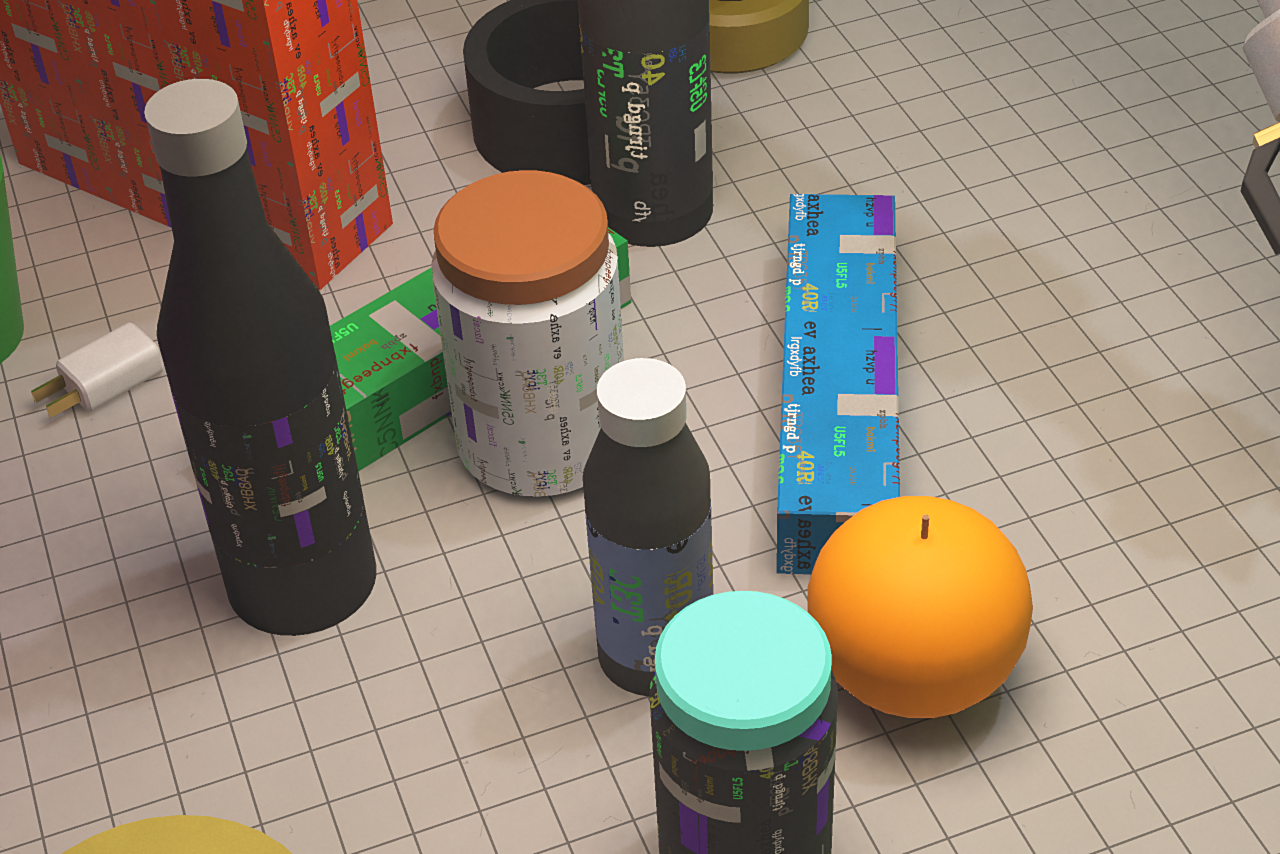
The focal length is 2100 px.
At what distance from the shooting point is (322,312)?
0.74 meters

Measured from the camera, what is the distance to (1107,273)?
3.122ft

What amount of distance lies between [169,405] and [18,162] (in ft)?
0.67

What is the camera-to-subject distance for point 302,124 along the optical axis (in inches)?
35.75

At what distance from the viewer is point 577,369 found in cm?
81.7

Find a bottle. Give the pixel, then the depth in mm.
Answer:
(255, 380), 725 mm

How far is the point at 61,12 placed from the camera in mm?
940

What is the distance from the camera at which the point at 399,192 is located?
101.5 centimetres

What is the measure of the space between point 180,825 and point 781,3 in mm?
543

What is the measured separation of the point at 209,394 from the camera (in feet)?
2.39

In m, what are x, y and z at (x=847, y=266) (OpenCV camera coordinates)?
(0.089, -0.069, 0.907)

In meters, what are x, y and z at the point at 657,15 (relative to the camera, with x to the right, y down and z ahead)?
(0.007, -0.174, 0.890)

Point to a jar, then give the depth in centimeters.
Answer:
(526, 326), 79.4 centimeters

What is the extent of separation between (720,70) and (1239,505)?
366mm

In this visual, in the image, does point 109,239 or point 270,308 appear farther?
point 109,239

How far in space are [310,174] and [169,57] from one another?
0.257ft

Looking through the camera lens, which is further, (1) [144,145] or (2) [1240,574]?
(1) [144,145]

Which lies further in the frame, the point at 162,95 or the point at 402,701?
the point at 402,701

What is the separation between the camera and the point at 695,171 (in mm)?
958
